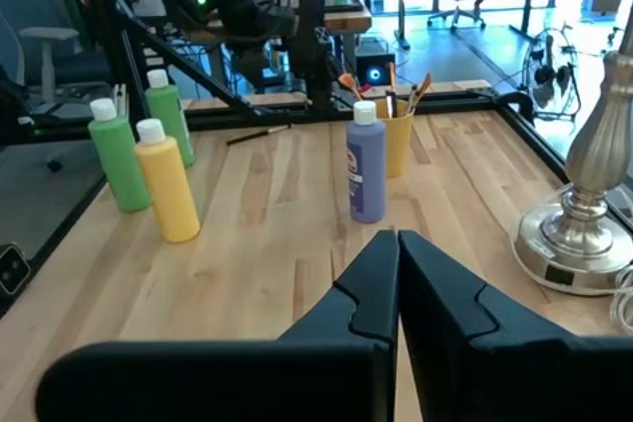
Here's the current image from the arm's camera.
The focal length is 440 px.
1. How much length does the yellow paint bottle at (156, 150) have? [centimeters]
Approx. 16.4 cm.
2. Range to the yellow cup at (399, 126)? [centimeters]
Approx. 64.1 cm.
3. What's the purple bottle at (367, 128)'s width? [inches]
Approx. 1.8 in.
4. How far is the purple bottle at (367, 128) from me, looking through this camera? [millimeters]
Approx. 529 mm.
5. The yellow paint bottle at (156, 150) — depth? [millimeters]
Approx. 501 mm.
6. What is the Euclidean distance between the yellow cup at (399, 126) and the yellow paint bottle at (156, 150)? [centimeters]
Approx. 32.7 cm.
